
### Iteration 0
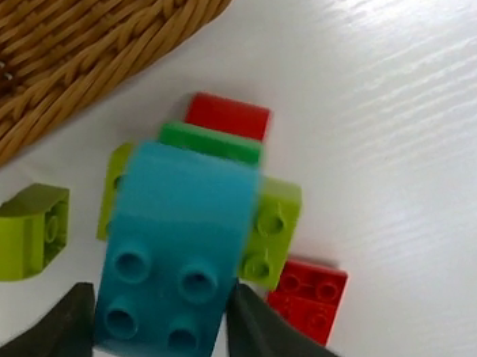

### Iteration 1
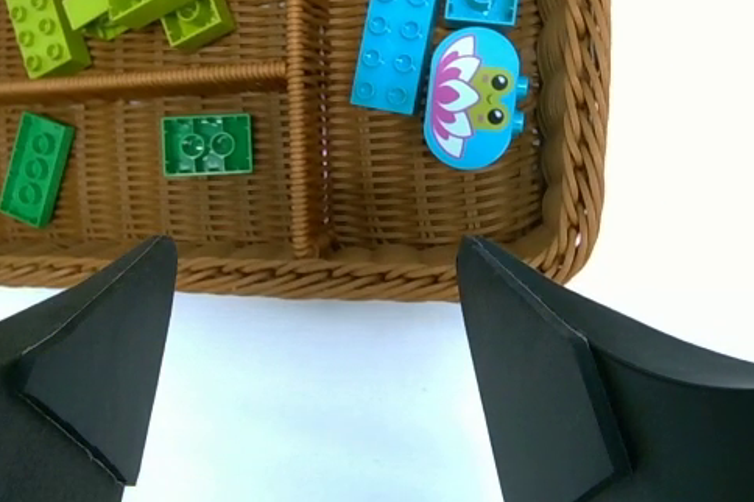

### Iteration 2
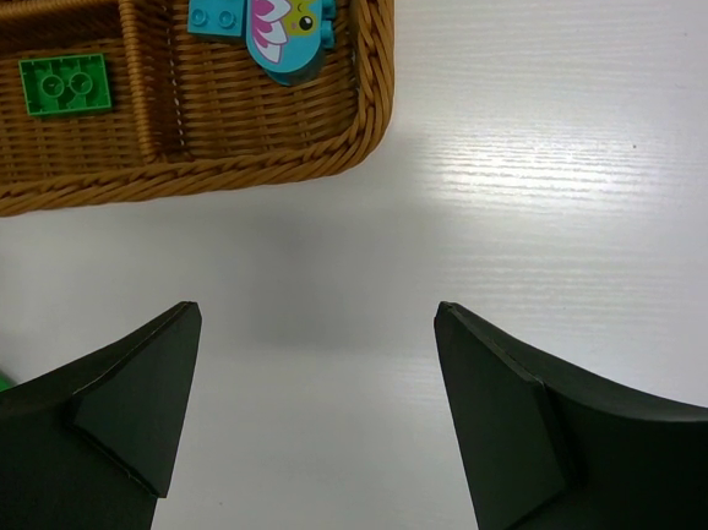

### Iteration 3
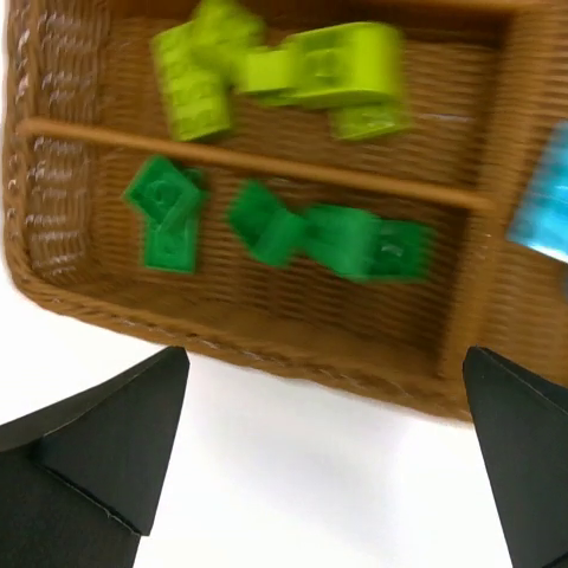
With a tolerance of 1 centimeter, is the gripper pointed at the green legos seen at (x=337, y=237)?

No.

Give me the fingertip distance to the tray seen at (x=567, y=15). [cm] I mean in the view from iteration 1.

The tray seen at (x=567, y=15) is 16 centimeters away.

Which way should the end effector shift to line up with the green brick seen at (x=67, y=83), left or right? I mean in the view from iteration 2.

Left, that's it.

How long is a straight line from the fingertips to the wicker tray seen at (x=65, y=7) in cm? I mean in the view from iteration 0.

The wicker tray seen at (x=65, y=7) is 14 centimeters away.

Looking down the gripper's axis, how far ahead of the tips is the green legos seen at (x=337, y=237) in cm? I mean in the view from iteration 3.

Approximately 9 centimeters.

